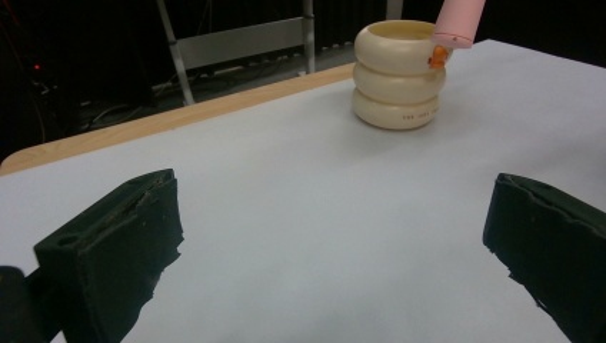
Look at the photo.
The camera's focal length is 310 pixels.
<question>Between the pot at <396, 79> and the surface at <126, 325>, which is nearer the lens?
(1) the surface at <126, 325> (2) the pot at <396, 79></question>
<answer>1</answer>
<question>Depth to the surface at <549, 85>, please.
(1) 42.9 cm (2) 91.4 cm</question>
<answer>1</answer>
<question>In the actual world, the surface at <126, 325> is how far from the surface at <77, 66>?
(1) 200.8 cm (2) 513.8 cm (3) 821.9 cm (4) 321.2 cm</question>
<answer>1</answer>
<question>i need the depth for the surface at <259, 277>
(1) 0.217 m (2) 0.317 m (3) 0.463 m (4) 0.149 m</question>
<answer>1</answer>
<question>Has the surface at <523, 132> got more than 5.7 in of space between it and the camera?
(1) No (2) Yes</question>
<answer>2</answer>
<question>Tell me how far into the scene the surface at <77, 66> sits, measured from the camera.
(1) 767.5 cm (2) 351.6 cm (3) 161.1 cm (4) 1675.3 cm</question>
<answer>3</answer>
